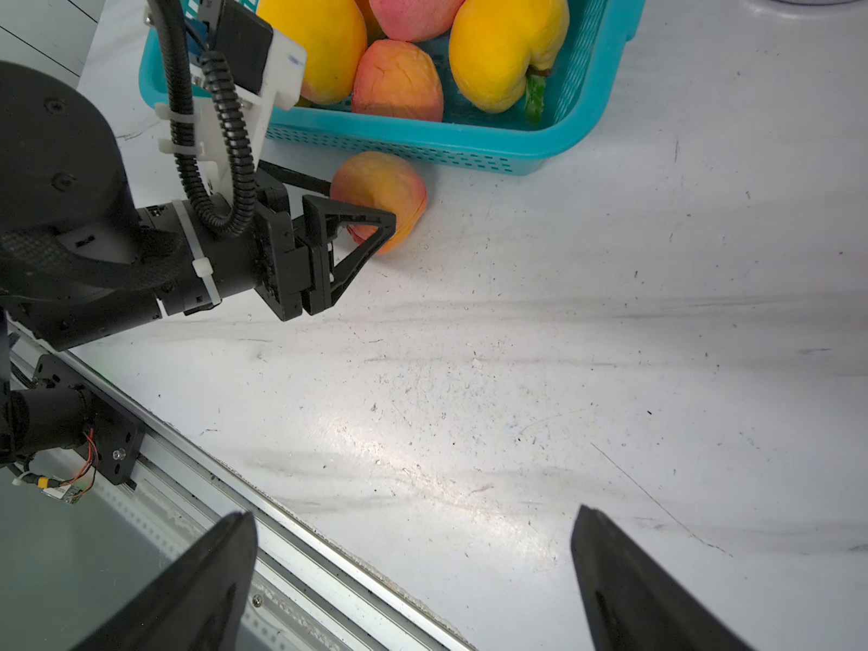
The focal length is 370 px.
How far should you strafe to line up with the basket at <467, 144> in cm? Roughly is fine. Format: JSON Count right as positive.
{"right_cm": 3}

Compute the depth of the basket at <467, 144> in camera coordinates. Answer in cm. Roughly is fine. Format: JSON
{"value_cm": 20}

Say whether I should move up or down, in my camera's view, to point at the basket at <467, 144>. Format: JSON
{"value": "up"}

